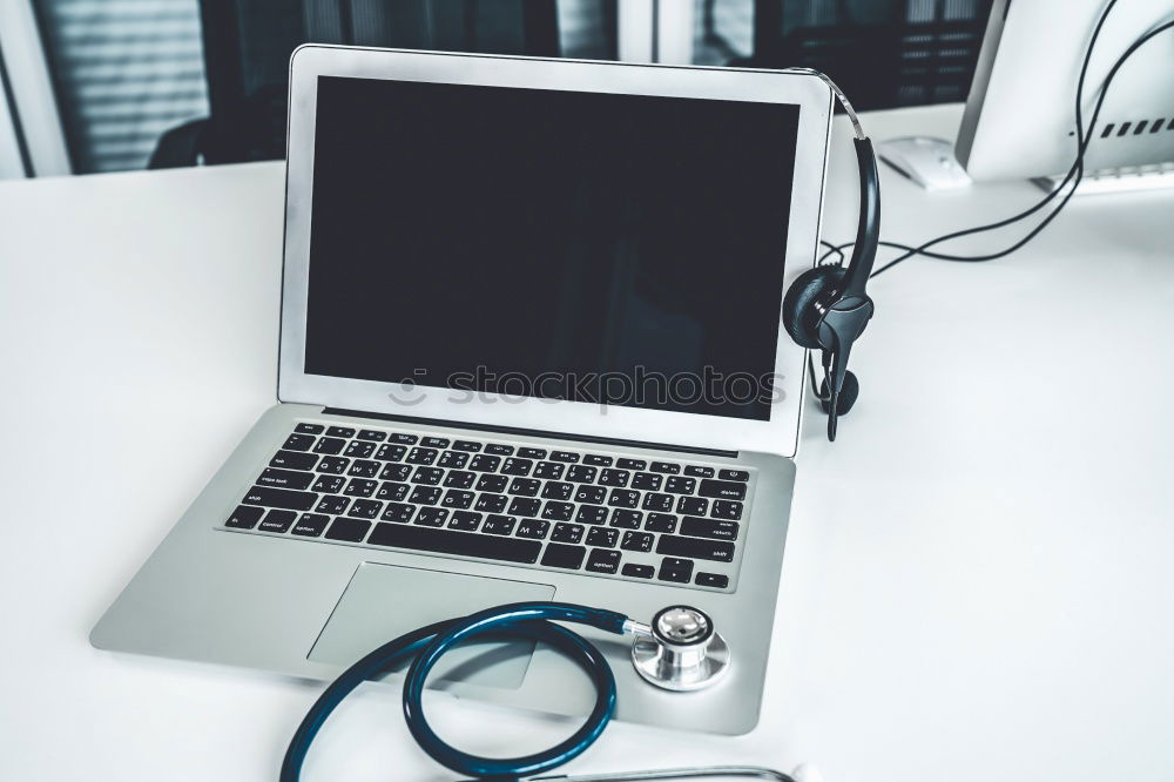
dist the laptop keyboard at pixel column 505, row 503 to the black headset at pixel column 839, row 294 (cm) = 20.6
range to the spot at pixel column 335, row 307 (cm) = 84.6
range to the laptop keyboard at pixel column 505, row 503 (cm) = 77.4
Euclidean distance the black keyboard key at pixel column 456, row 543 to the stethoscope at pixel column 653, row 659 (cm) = 12.8
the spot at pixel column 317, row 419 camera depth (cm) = 84.7
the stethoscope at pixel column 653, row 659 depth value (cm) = 68.2
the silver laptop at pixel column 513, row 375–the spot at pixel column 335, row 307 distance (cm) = 11.0
